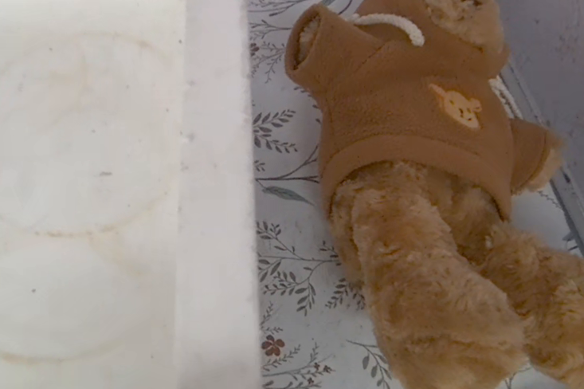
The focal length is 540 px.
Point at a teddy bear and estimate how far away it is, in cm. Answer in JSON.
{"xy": [479, 302], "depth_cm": 24.0}
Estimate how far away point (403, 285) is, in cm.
26.2
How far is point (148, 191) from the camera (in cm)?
13.4
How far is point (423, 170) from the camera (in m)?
0.314
